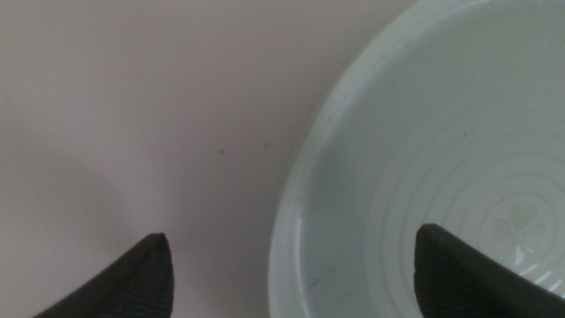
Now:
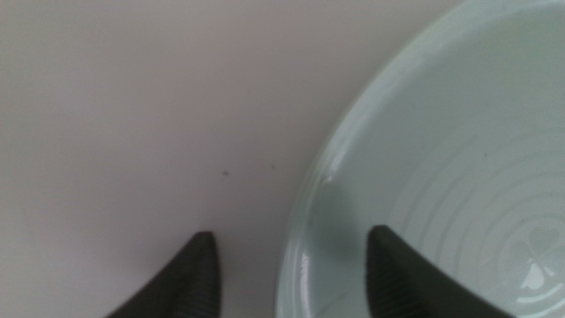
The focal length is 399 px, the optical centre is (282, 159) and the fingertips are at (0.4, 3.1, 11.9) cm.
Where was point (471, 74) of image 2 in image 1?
[448, 60]
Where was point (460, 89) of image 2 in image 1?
[438, 74]
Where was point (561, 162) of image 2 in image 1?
[535, 143]
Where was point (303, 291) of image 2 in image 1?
[295, 263]
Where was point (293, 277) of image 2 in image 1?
[286, 246]
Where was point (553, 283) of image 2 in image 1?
[532, 260]
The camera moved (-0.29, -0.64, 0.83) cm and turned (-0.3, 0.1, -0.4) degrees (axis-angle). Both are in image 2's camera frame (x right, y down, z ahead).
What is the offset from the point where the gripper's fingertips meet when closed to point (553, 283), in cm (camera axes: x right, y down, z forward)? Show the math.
Match in image 1: (532, 260)
Lens distortion: small
Corrected for the turn = (532, 260) rotated by (0.3, -0.1, 0.4) degrees = (530, 259)
Parallax in y = 259 - 283 = -24 px
Pixels from centre = 259 - 159 = 100 px
Depth = (focal length × move down - pixels from centre × move ahead) / parallax = (399 × (-0.64) - 100 × 0.83) / (-24) = (-255.36 - 83) / (-24) = -338.36 / (-24) = 14.1 cm
Right of the camera = (x - centre x) × depth / focal length = (553 - 282) × 14.1 / 399 = 9.6 cm
Down from the camera = (y - centre y) × depth / focal length = (283 - 159) × 14.1 / 399 = 4.4 cm
From the fingertips = (right, down, depth) - fingertips = (9.6, 4.4, 14.1) - (0.4, 3.1, 11.9) = (9.2, 1.3, 2.2) cm
Would the fingertips close on that exact spot? no
